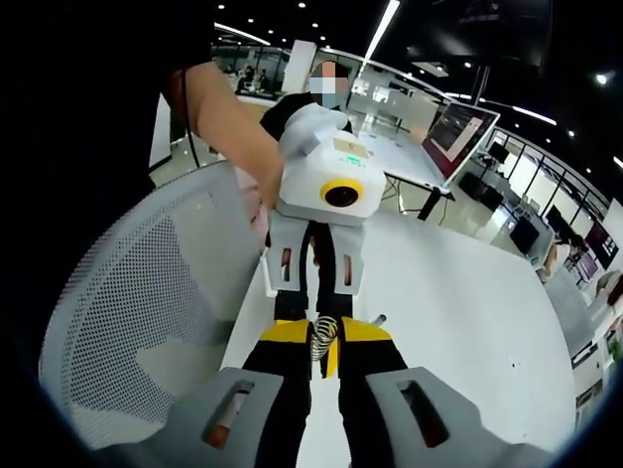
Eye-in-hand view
| estimated 3D distance, the spot at (223, 118) to the spot at (397, 178) (mm) | 388 |
| camera depth of the spot at (397, 178) (mm) | 450 |
| camera-to-spot at (236, 58) distance (mm) | 3438 |
| the spot at (192, 114) vs the spot at (251, 241) nearer | spot at (192, 114) |
| the spot at (457, 316) distance from viewpoint (mm) | 339 |
| closer to camera (the spot at (315, 178) vs the spot at (223, 118)) | spot at (315, 178) |
| point-to-point distance the spot at (315, 178)–the spot at (457, 316) (mm) | 426 |
